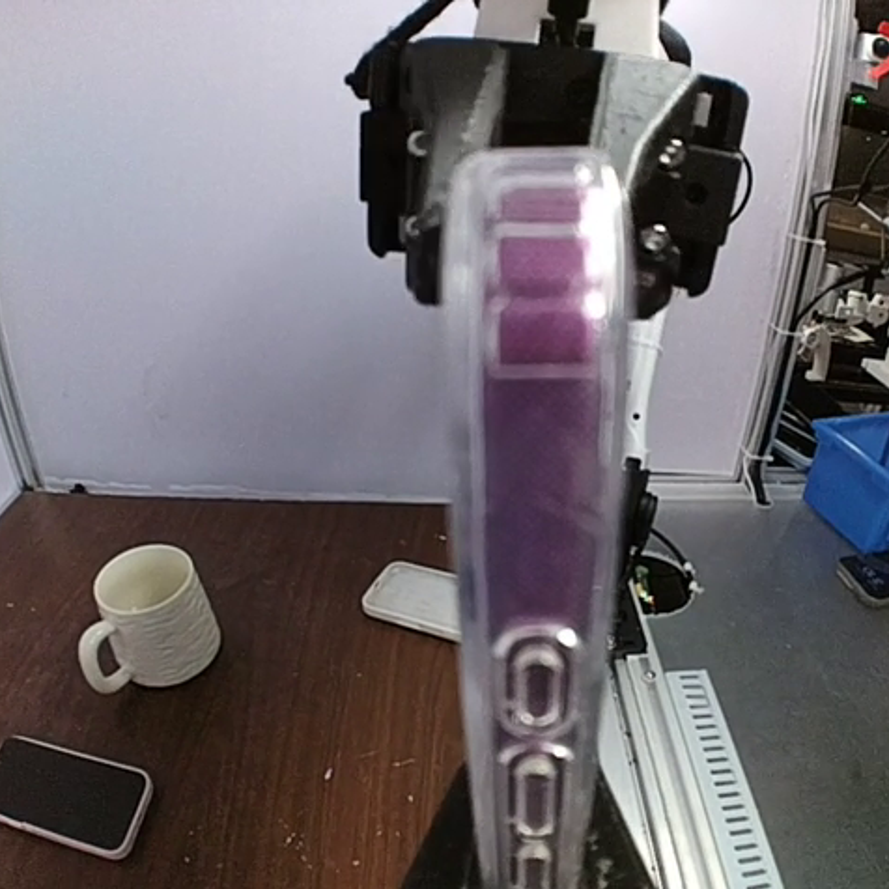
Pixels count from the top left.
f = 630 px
### Panning which way, left or right, would be a mistake if you want the dark phone at x=81, y=802 centred in the shot?
Options: left | right
right

### If detections are sorted by top-left-origin y in descending order, which comes first, the dark phone at x=81, y=802 or the purple-edged phone at x=536, y=247?
Options: the dark phone | the purple-edged phone
the dark phone

### If a divider were set up midway between the purple-edged phone at x=536, y=247 and the dark phone at x=81, y=802, which compartment would the dark phone at x=81, y=802 end up in, from the camera's view: right or left?
Options: left | right
left

